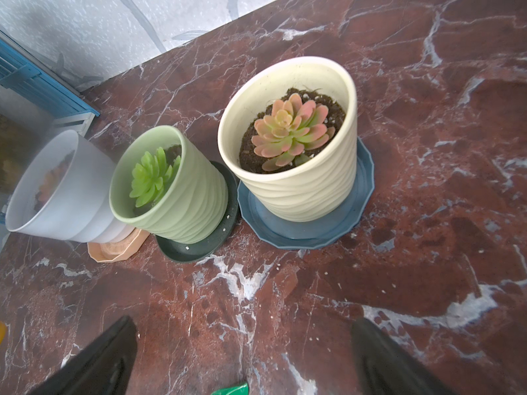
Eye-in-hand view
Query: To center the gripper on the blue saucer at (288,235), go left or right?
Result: right
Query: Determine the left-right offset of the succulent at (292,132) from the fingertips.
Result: right 3.8 centimeters
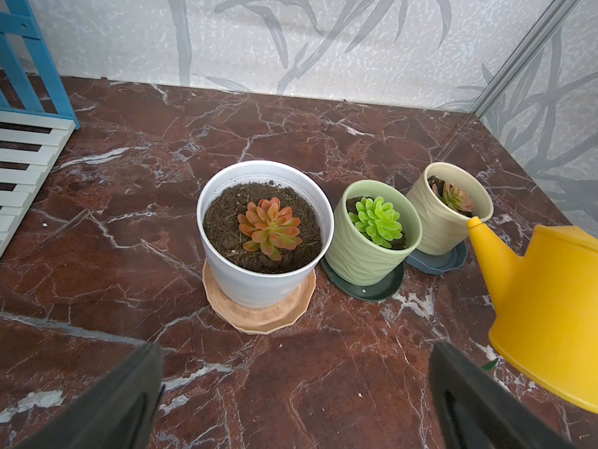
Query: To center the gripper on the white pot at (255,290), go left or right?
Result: left
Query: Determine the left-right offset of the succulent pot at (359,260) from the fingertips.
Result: right 7.8 centimeters
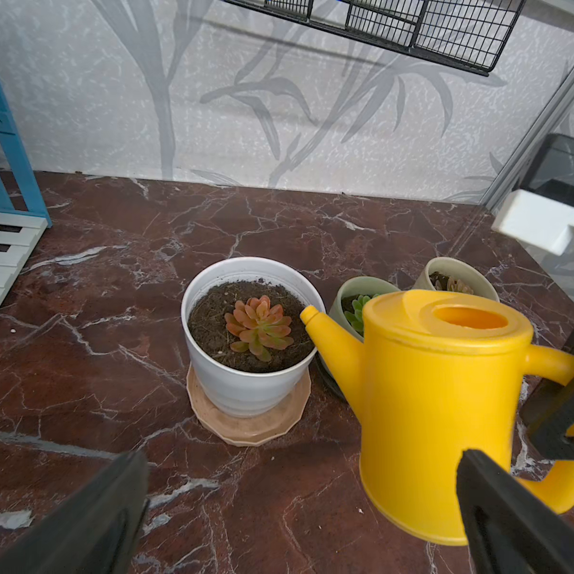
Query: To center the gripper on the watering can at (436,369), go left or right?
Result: right
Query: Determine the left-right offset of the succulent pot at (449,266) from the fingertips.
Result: right 21.8 centimeters
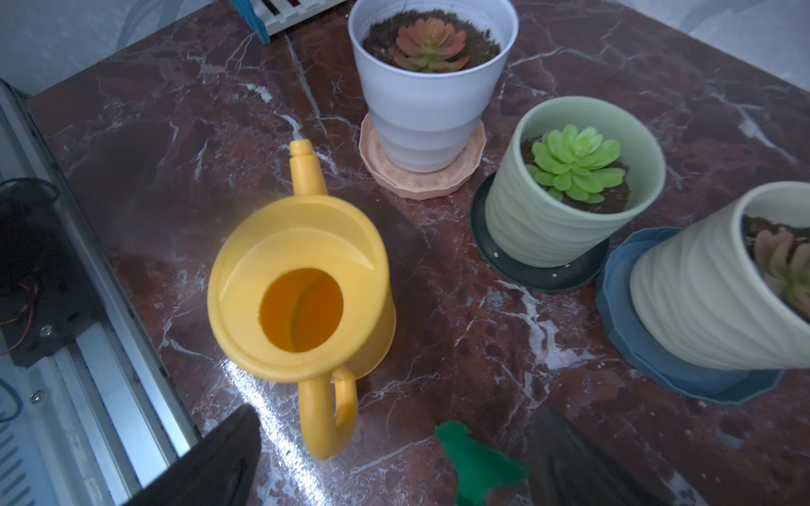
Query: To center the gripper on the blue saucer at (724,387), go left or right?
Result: right
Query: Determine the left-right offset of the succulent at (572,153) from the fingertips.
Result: right 12.6 centimeters
